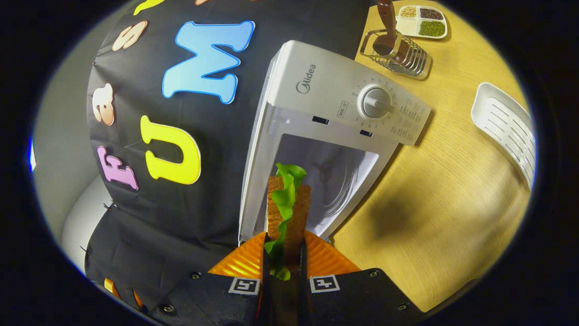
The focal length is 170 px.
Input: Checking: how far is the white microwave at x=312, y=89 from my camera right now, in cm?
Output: Around 15.1 cm.
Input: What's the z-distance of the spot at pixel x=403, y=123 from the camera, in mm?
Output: Around 185 mm.
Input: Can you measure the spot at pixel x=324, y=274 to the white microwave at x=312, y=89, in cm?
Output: Around 16.9 cm.
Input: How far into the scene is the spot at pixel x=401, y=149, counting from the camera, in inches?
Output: Around 10.3 in.
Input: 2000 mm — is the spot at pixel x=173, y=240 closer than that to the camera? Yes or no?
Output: Yes.
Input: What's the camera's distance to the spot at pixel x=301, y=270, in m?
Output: Around 0.077 m.
